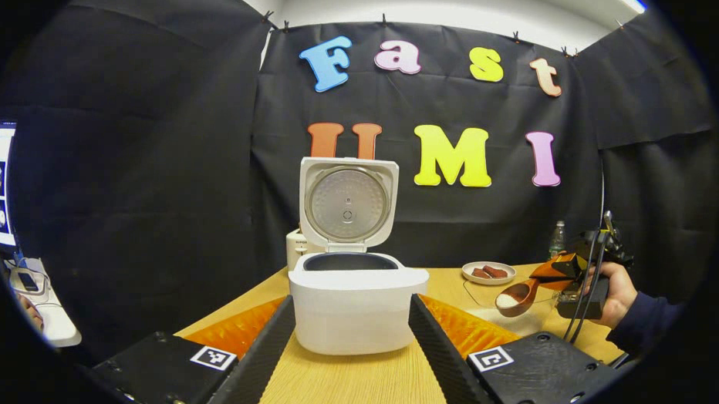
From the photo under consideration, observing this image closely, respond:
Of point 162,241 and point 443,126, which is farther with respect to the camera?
point 443,126

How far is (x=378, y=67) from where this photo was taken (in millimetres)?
995

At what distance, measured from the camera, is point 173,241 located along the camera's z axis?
66.8cm

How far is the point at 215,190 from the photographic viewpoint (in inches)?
32.87

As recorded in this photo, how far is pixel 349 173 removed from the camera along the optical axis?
0.553 metres

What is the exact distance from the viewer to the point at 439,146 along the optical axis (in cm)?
100.2

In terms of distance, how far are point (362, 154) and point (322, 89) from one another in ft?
1.329

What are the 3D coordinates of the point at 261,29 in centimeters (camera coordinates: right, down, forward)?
(-50.6, -98.6, 88.2)

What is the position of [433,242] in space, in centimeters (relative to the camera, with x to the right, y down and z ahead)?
(30.9, 19.6, 99.4)

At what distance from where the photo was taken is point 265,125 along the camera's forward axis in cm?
99.8

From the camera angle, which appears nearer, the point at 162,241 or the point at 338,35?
the point at 162,241

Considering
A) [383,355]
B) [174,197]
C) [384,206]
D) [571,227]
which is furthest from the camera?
[571,227]

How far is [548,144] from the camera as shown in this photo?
35.75 inches

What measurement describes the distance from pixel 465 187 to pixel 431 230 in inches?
9.99

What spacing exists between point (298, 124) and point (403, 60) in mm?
612

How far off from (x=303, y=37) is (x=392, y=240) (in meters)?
1.237

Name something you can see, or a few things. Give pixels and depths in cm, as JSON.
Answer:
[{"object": "white rice cooker", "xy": [348, 311], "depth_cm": 31.7}, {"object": "wooden spoon", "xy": [516, 295], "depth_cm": 35.8}]

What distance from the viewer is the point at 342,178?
1.818 feet
